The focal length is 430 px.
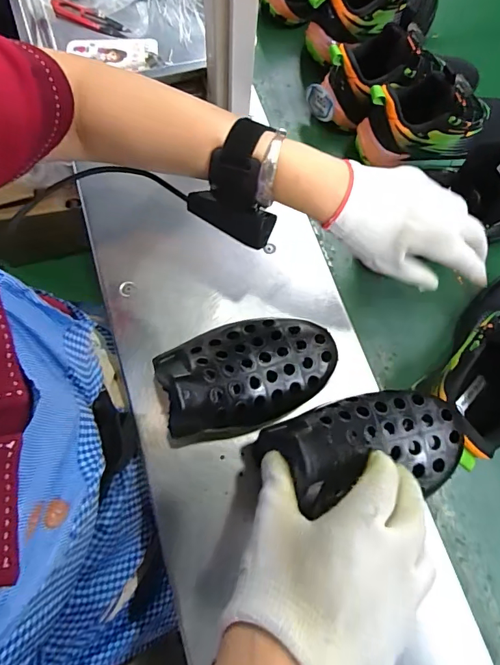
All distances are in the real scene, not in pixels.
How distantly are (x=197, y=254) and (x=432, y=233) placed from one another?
260 mm

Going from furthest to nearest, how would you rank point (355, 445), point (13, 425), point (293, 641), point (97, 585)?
point (97, 585) > point (355, 445) > point (13, 425) > point (293, 641)

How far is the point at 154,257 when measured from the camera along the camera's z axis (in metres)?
0.471

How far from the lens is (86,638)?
426 millimetres

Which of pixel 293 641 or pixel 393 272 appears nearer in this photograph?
pixel 293 641

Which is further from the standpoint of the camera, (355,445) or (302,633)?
(355,445)

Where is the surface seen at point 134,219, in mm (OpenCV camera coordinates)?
(-125, -129, 478)

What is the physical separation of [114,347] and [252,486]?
189 mm

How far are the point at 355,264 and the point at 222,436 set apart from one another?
9.83 inches

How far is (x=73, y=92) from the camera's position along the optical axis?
0.913 ft

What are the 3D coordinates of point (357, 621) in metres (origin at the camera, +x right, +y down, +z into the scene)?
(0.054, 0.136, 0.232)

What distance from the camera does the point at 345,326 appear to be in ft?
1.539

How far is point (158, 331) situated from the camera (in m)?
0.452

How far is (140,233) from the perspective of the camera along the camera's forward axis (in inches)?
18.72

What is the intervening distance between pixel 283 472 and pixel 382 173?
222 millimetres

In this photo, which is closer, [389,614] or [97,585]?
[389,614]

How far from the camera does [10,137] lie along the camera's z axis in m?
0.264

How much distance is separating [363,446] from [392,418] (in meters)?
0.031

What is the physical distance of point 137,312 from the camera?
459 millimetres

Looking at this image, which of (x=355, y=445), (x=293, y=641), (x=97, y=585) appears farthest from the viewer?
(x=97, y=585)

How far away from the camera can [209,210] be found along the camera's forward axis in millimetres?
348

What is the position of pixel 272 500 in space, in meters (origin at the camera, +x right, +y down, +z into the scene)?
(0.016, 0.096, 0.278)

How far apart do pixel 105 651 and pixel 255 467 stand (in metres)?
0.208
